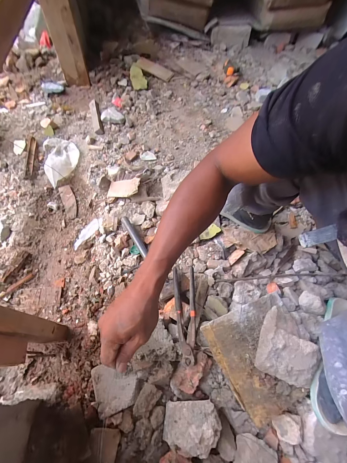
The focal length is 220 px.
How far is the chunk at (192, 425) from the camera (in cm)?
42.9
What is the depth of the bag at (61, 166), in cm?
80.4
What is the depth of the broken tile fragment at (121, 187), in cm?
72.1
